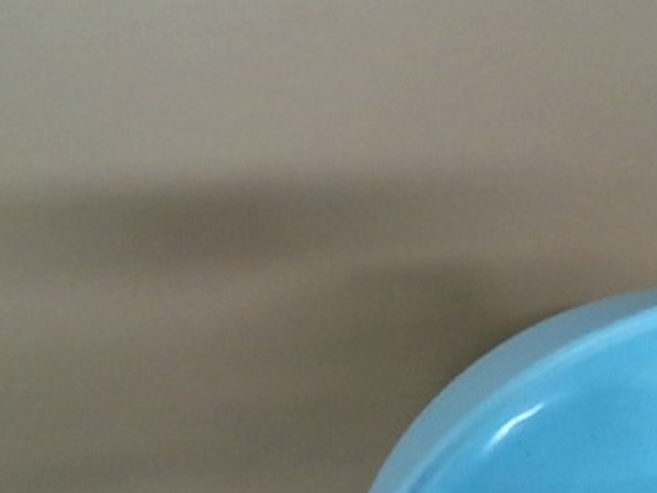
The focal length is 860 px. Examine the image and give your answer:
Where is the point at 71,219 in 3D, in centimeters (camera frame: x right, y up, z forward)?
(-8.6, 0.8, 29.7)

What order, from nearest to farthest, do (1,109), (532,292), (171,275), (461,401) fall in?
(461,401)
(1,109)
(171,275)
(532,292)

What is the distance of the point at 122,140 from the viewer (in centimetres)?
29.4

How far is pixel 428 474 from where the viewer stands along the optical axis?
0.443 ft

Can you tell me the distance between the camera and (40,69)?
28.5 centimetres

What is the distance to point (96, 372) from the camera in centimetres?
31.0

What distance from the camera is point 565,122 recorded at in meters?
0.317

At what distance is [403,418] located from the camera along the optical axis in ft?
1.094

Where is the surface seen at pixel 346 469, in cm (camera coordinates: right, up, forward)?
(0.7, -8.9, 33.5)

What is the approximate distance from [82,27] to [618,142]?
0.636 feet

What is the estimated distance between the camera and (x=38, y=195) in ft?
0.964

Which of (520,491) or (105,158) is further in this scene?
(105,158)

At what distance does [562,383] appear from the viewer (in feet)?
0.535

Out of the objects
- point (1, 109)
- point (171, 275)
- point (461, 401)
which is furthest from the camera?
point (171, 275)

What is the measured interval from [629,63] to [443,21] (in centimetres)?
7.3

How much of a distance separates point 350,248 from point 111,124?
9.2cm

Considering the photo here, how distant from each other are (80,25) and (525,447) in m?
0.200

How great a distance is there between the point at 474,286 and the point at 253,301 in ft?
0.276

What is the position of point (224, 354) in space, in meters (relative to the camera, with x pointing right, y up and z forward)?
(-0.038, -0.040, 0.316)

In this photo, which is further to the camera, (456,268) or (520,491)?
(456,268)

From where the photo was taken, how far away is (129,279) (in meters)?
0.305

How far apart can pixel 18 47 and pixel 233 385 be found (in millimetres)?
135

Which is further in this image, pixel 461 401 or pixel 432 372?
pixel 432 372
